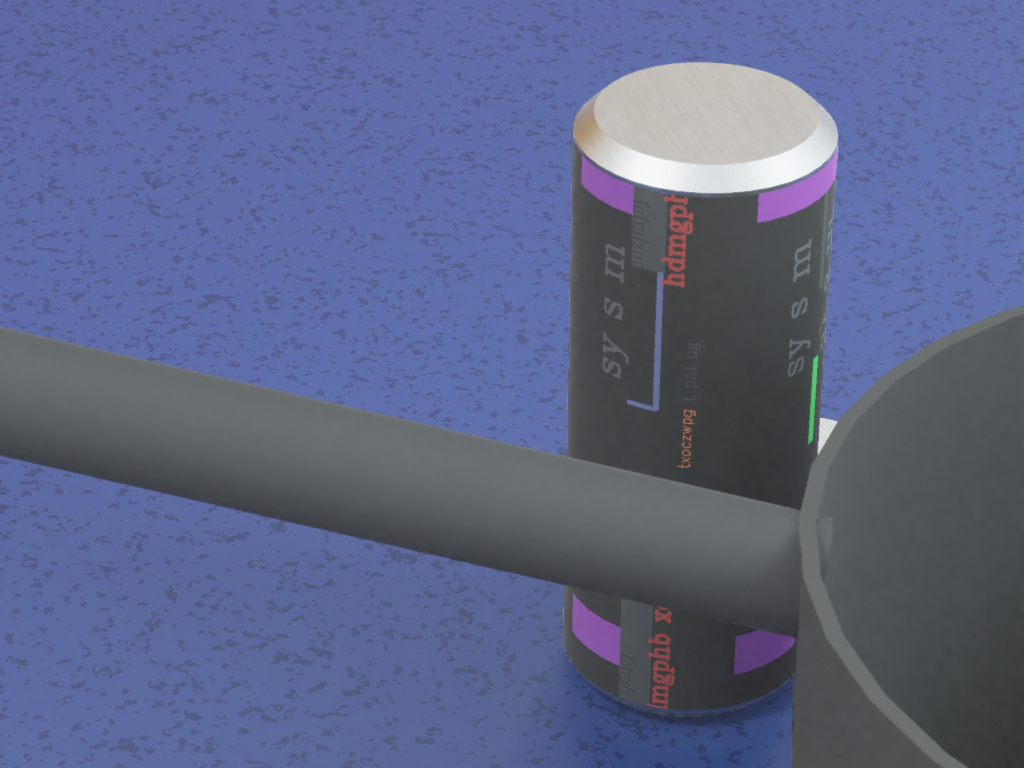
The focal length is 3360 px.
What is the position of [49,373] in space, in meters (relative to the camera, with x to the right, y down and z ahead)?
(-0.079, -0.002, 0.576)

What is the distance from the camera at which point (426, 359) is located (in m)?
0.85

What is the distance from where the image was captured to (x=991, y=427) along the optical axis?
2.129 feet

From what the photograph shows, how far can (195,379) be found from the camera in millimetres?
580

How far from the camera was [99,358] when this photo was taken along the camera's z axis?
1.903 feet

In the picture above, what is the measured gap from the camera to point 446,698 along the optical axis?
72.6 cm

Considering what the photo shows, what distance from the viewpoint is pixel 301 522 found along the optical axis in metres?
0.58

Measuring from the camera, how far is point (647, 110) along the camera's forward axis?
67.0 cm

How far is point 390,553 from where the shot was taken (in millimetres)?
773

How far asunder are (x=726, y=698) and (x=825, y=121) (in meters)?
0.13

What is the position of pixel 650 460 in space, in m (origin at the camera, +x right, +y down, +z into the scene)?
(0.028, 0.016, 0.684)

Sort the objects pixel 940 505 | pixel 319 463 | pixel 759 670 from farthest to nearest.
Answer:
1. pixel 759 670
2. pixel 940 505
3. pixel 319 463

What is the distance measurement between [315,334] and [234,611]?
12.2 cm

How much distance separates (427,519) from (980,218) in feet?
1.22

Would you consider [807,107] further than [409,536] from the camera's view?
Yes

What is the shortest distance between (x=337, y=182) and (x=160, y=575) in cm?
19.2

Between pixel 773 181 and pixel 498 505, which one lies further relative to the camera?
pixel 773 181
